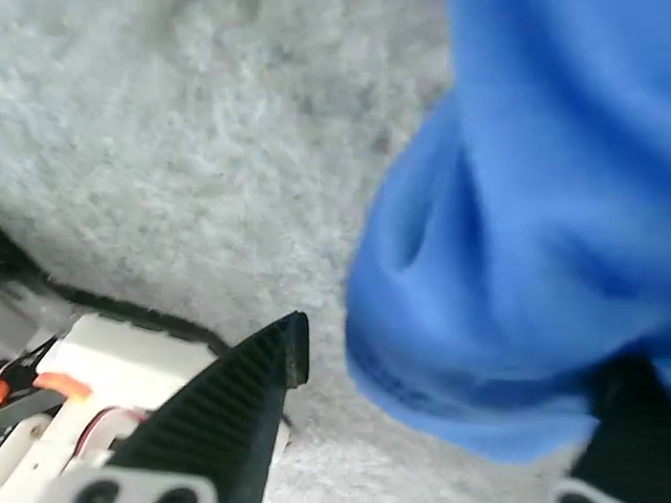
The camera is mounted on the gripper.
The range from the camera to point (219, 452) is 8.4 cm.
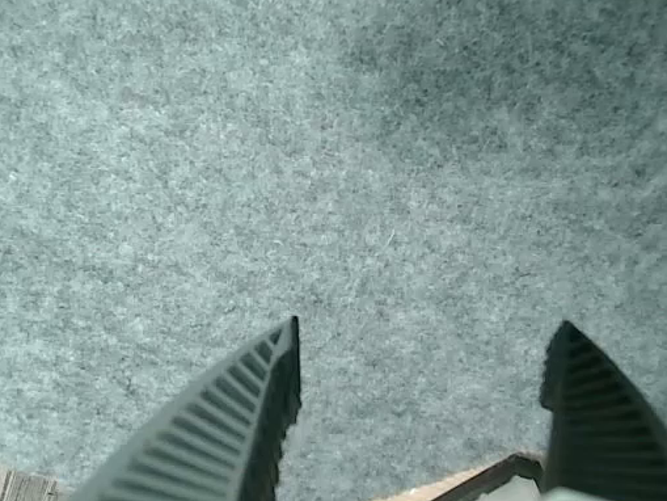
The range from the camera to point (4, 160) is 18.6 cm.
